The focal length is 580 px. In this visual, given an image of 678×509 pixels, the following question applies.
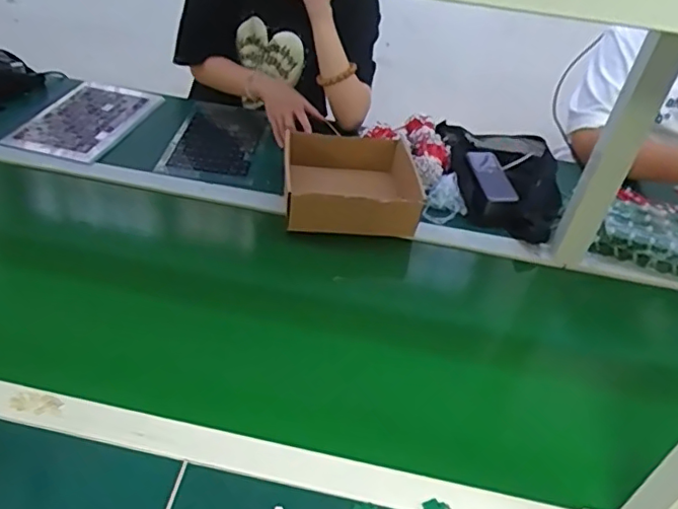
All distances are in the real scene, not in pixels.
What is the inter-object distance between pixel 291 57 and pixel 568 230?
646 mm

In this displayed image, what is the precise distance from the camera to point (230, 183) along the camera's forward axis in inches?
37.93

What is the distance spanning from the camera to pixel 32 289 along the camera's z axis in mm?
1015

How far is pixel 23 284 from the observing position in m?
1.009

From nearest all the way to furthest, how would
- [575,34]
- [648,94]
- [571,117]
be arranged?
1. [648,94]
2. [571,117]
3. [575,34]

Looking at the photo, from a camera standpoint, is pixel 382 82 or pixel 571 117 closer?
pixel 571 117

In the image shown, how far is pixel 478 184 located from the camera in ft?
3.193

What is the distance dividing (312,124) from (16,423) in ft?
2.381

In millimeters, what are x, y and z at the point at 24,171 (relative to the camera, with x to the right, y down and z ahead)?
(-555, -146, 992)

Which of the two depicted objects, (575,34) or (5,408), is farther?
(575,34)

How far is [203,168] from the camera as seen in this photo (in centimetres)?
99.7

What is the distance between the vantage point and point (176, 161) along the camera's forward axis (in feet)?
3.346

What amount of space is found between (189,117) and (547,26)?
1.151 m

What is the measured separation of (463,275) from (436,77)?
103.3cm

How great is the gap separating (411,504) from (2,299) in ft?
2.745

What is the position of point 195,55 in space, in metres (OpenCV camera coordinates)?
(-0.307, -0.425, 1.224)

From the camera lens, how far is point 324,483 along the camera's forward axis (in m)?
0.568

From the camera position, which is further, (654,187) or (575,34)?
(575,34)

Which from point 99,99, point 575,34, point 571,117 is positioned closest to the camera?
point 99,99

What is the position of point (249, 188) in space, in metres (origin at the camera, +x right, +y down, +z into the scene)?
(-0.148, -0.110, 0.961)

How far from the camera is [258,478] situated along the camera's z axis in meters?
0.564

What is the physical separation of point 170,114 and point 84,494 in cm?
73.4

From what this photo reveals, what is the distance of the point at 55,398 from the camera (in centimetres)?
59.2
